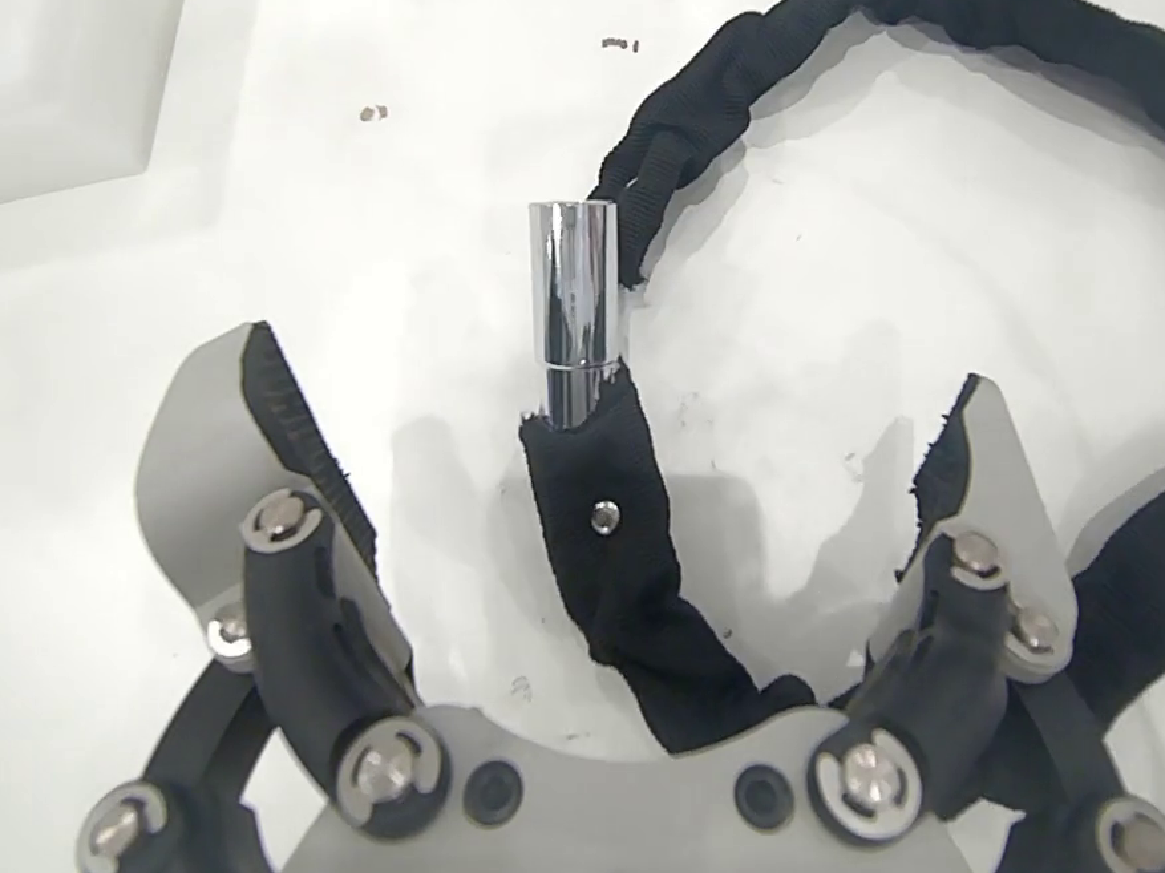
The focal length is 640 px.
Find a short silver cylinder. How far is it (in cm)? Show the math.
Location: (578, 299)
Endpoints: (573, 202), (580, 423)
Span in pixels = √((580 − 573)² + (423 − 202)²) = 221 px
Physical span ≈ 4.5 cm
Depth = focal length × physical span / span in pixels = 640 × 4.5 / 221 = 13.0 cm
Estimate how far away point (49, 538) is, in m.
0.172
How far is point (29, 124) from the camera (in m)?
0.181
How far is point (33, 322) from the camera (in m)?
0.195
